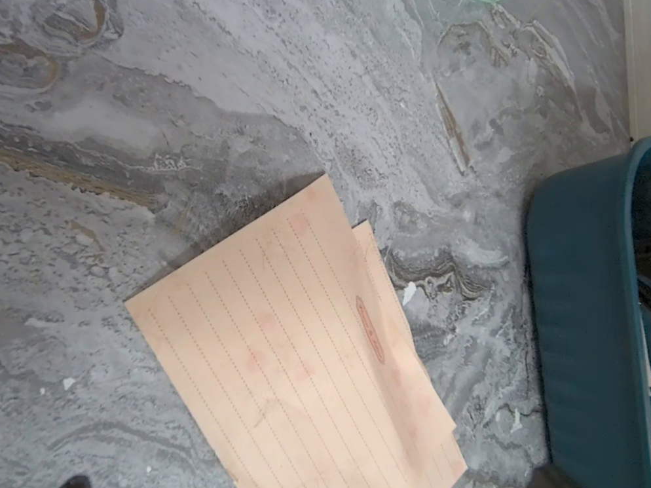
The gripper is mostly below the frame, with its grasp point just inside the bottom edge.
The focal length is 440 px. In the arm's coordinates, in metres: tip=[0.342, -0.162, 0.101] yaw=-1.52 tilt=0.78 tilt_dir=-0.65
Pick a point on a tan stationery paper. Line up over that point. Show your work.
Tan stationery paper: pixel (274, 325)
Going straight down, the gripper lands at: (192, 400)
Error right in the picture ≈ 0.034 m
Error up in the picture ≈ 0.025 m
Picture right, in the arm's axes = (cos(yaw), sin(yaw)) = (cos(-1.52), sin(-1.52)) = (0.051, -0.999)
Picture up, in the arm's axes = (-sin(yaw), cos(yaw)) = (0.999, 0.051)
Move = error right · picture right + error up · picture up = 0.034 · (0.051, -0.999) + 0.025 · (0.999, 0.051) = (0.027, -0.033) m
New position = tip + move = (0.342, -0.162) + (0.027, -0.033) = (0.369, -0.195) m
Length of the move = √(0.027² + (-0.033)²) = 0.043 m
Already lined up (within 0.02 m)? 0.043 ≥ 0.02, so no
